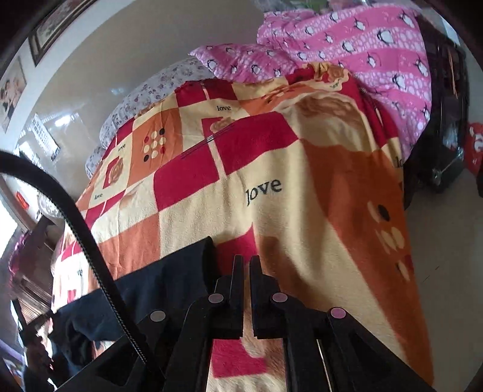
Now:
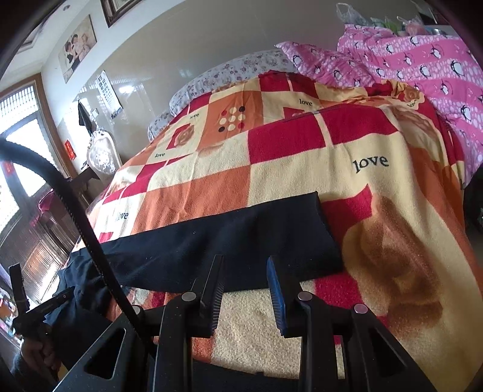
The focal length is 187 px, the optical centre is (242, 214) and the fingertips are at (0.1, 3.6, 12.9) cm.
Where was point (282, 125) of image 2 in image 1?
[180, 163]
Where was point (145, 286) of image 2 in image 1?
[108, 338]
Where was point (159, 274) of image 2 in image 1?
[113, 329]
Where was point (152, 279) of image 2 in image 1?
[110, 333]
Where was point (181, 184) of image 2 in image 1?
[112, 238]
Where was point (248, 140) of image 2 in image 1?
[153, 185]
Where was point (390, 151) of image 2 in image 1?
[286, 169]
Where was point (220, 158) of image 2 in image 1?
[135, 209]
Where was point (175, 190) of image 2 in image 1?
[109, 245]
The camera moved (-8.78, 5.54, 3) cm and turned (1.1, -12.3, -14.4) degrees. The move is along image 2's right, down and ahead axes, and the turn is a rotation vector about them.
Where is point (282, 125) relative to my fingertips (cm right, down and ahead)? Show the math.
Same point in image 1: (180, 163)
Lens distortion: too large to triangulate
Depth ≈ 29.7 cm
Right of the camera ≈ 7.0 cm
Down from the camera ≈ -15.7 cm
From the fingertips = (right, down, depth) - fingertips = (7.0, -15.7, 29.7) - (0.1, 3.6, 12.9) = (6.9, -19.3, 16.8) cm
Between the fingers? no
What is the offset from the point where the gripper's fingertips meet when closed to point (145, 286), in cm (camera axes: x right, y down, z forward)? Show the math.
Same point in image 1: (108, 338)
Lens distortion: too large to triangulate
Depth ≈ 18.8 cm
Right of the camera ≈ -11.6 cm
Down from the camera ≈ 8.5 cm
From the fingertips = (right, down, depth) - fingertips = (-11.6, 8.5, 18.8) - (0.1, 3.6, 12.9) = (-11.7, 4.9, 5.9) cm
Between the fingers? no
